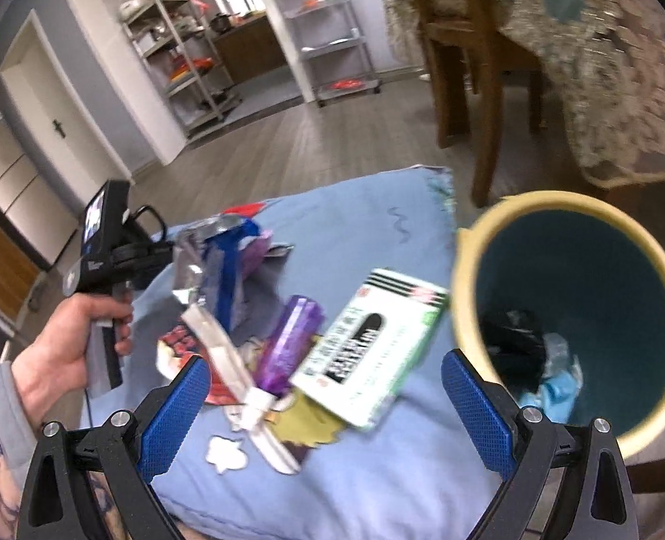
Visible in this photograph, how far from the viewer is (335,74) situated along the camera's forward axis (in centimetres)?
134.0

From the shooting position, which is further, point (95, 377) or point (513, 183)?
point (513, 183)

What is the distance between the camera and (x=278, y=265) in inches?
13.07

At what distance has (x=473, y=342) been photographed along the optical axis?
0.177 m

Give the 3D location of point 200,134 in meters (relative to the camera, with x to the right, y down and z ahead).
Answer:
(-1.041, -1.084, 1.944)

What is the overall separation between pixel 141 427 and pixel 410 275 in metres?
0.244

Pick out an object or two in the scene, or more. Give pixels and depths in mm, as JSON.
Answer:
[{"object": "round yellow-rimmed teal trash bin", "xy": [477, 266], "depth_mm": 219}]

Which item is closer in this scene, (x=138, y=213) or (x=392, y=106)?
(x=138, y=213)

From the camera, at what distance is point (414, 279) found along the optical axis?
0.783 ft

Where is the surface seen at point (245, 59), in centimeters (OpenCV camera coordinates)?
(-100.6, -248.0, 260.6)

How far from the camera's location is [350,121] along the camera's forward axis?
1120 mm

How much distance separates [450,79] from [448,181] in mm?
503

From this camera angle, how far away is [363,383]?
188 mm

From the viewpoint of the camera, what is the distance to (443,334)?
0.217 metres

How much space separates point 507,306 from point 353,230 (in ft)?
0.730

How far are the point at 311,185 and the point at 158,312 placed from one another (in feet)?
2.108

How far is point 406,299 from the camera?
227mm

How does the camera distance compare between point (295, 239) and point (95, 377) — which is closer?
point (95, 377)
